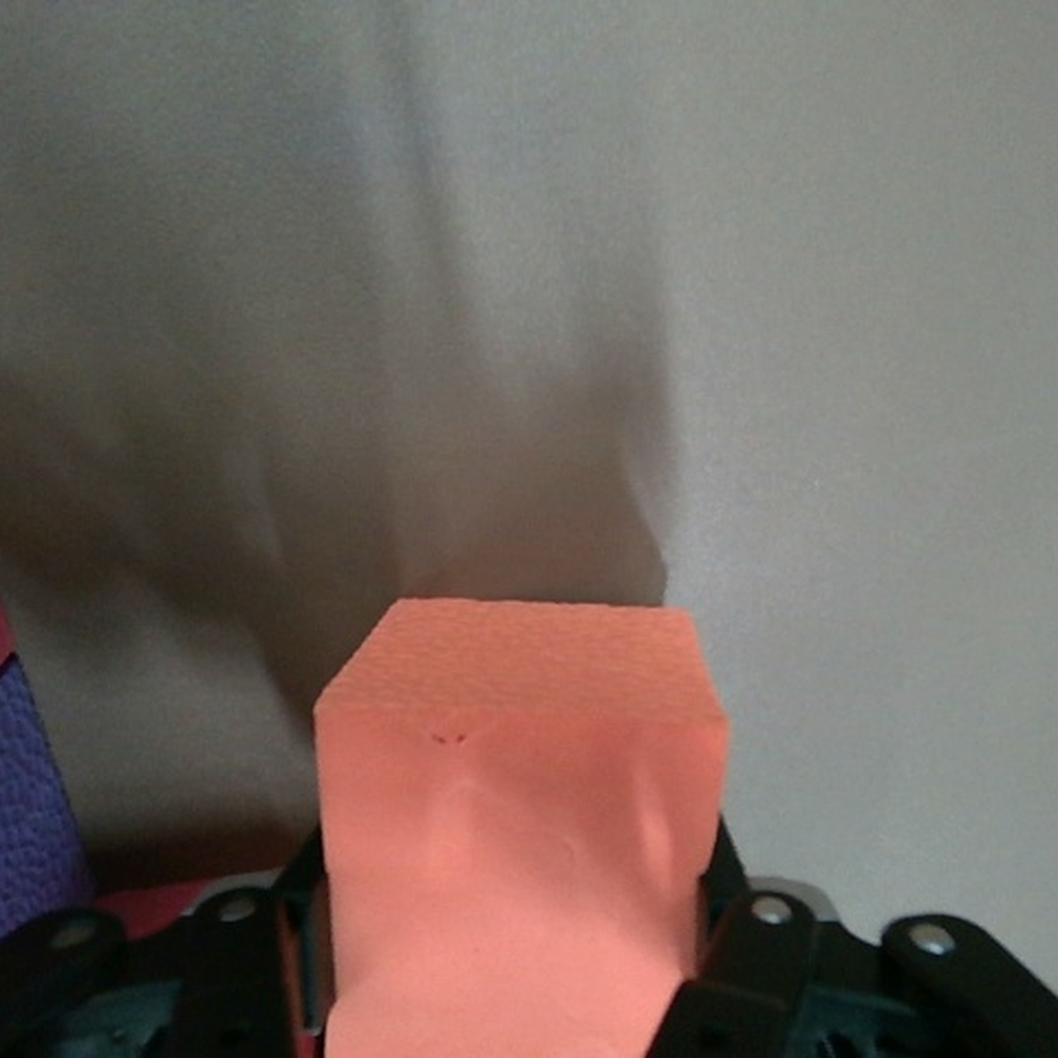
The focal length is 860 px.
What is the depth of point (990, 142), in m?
0.156
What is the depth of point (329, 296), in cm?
14.6
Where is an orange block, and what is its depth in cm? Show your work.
Pixel: (519, 772)
Edges: (325, 828), (715, 828)
Apparent size = 715 - 325 = 390 px
Real size ~ 5.6 cm
Distance = focal length * real size / apparent size = 860 * 5.6 / 390 = 12.3 cm
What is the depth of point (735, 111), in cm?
14.6
